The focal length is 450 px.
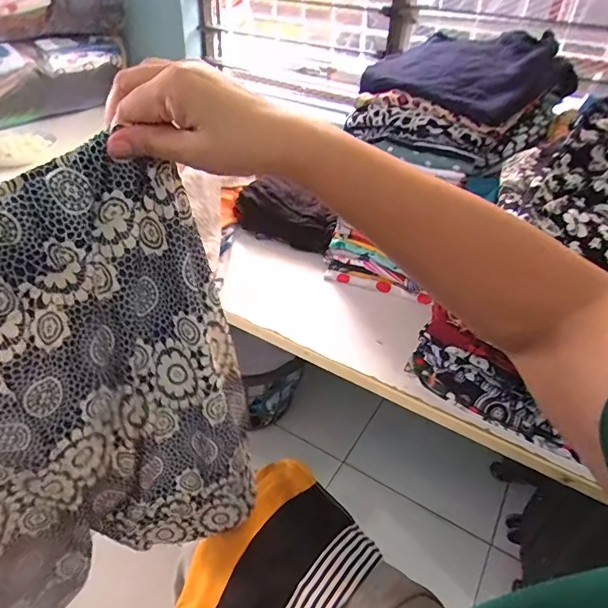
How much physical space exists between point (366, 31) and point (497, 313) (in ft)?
4.173

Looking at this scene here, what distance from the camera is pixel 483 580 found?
105.6 centimetres

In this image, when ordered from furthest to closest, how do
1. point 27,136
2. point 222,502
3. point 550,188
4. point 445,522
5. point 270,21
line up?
point 270,21, point 445,522, point 27,136, point 222,502, point 550,188

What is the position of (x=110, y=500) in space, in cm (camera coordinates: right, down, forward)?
(-18.3, 18.6, 42.5)

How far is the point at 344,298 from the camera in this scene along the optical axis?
26.50 inches

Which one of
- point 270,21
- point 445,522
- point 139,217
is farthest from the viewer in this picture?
point 270,21

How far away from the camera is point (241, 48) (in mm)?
1319

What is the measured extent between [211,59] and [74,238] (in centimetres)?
120.2

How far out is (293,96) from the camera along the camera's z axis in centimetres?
127.0

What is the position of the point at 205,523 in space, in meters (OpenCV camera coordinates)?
(-0.108, 0.240, 0.493)

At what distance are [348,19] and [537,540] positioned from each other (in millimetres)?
1428

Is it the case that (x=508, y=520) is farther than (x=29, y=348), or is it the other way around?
(x=508, y=520)

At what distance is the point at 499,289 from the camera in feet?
0.999

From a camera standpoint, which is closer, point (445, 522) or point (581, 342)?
point (581, 342)

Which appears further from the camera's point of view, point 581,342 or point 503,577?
point 503,577

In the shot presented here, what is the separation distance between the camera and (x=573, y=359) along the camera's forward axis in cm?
29.9

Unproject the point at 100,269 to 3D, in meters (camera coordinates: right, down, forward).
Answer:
(-0.149, -0.025, 0.328)

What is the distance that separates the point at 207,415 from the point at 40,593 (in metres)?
0.236

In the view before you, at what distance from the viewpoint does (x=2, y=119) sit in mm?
1097

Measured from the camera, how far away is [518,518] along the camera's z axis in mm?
1047

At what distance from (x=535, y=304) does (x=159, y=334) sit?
292 mm

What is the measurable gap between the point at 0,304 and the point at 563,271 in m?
0.356

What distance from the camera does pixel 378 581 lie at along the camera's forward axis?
510mm
